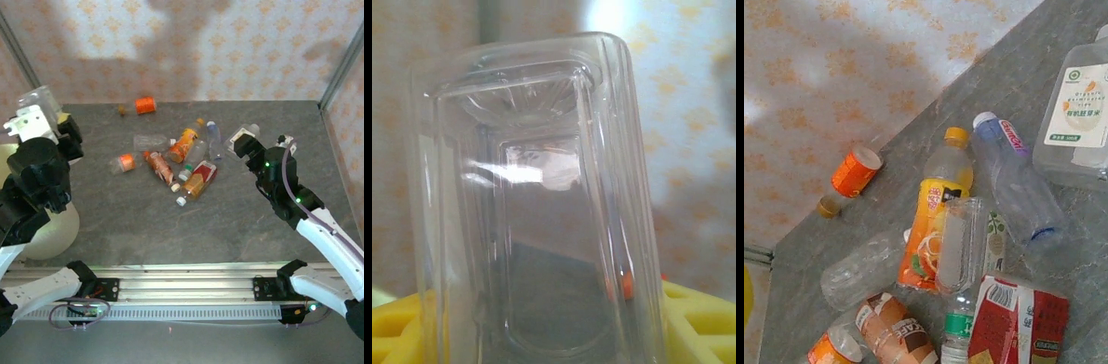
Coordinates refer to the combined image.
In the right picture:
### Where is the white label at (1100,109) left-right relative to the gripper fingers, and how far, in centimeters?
Right: 15.1 centimeters.

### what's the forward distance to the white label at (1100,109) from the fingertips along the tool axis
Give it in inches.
Around 9.3 inches.

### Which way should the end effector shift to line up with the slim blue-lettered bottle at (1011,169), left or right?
Right.

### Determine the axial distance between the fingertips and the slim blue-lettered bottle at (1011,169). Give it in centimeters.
Around 25.5 centimeters.

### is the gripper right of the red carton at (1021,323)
No.

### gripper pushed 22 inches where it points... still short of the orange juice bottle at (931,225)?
No.

